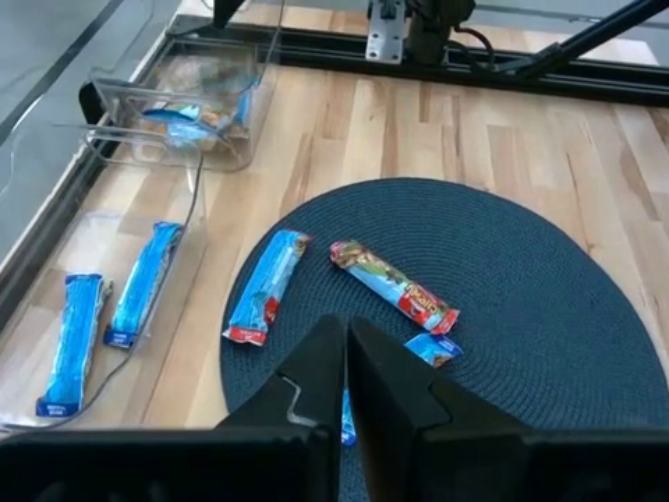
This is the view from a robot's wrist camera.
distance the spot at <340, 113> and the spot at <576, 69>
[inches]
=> 13.8 in
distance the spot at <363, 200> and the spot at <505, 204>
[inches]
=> 6.1 in
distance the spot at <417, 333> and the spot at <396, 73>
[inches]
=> 16.0 in
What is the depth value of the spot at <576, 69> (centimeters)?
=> 66.1 cm
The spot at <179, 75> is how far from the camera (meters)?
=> 0.617 m
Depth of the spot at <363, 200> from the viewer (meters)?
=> 0.495 m
